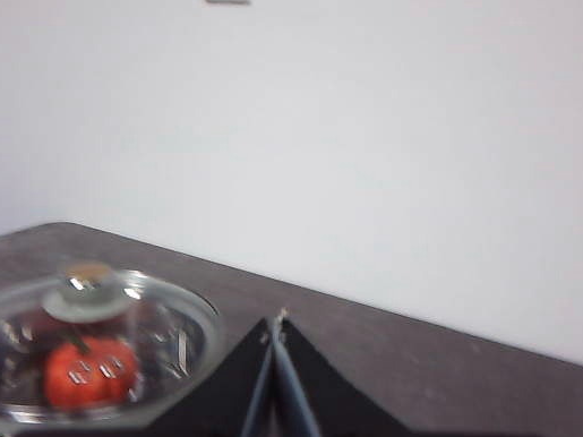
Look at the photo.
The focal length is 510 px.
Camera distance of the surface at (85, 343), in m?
It's about 0.453 meters away.
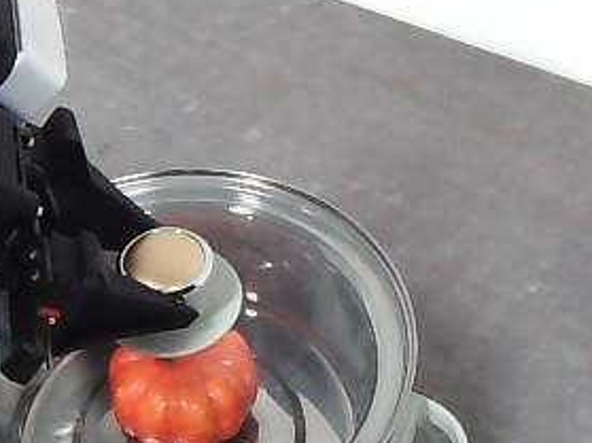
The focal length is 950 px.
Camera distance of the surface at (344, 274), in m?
It's about 0.525 meters away.
